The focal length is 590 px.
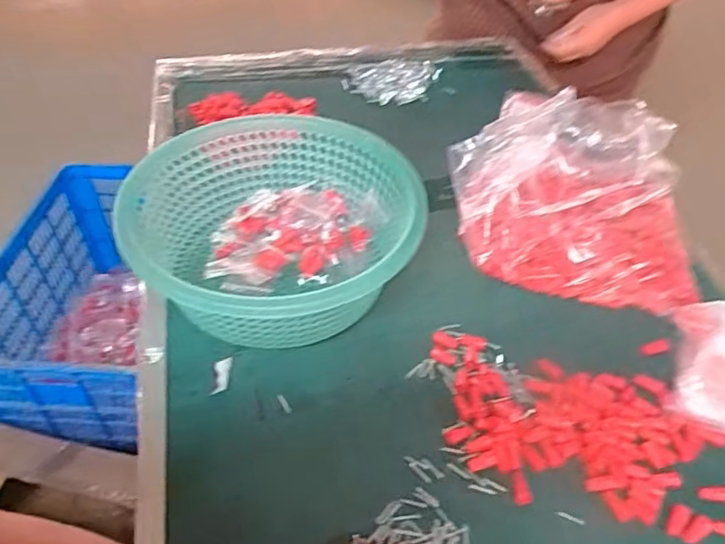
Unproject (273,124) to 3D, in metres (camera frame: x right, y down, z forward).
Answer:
(-0.097, -0.160, 0.645)

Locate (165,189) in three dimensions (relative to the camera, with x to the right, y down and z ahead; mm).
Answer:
(-201, -84, 604)

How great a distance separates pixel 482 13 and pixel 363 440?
93.7 centimetres

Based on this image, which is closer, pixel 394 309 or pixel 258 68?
pixel 394 309

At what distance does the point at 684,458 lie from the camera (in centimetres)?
47.9

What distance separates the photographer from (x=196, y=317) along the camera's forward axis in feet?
1.756

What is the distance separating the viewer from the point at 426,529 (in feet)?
1.426

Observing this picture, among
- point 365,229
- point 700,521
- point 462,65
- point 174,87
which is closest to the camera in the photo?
point 700,521

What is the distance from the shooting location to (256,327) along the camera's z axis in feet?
1.780

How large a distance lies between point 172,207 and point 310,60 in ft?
1.525

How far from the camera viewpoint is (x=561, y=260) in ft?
1.978

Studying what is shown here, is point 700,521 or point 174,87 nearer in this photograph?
point 700,521

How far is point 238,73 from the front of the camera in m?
0.943

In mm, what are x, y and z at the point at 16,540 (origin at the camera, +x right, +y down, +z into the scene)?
(-211, 164, 362)

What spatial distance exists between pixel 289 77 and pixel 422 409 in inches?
24.56

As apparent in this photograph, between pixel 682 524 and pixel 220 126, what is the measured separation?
0.555 m

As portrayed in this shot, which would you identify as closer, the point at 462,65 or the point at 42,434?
the point at 462,65

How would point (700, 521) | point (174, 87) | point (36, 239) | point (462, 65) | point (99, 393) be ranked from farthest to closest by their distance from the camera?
point (36, 239) → point (99, 393) → point (462, 65) → point (174, 87) → point (700, 521)

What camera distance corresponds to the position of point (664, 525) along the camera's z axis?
440 millimetres

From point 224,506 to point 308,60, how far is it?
29.23 inches

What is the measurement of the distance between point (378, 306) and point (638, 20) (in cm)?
87.5

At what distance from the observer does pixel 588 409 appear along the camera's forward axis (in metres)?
0.496

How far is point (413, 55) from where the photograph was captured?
99.0 cm
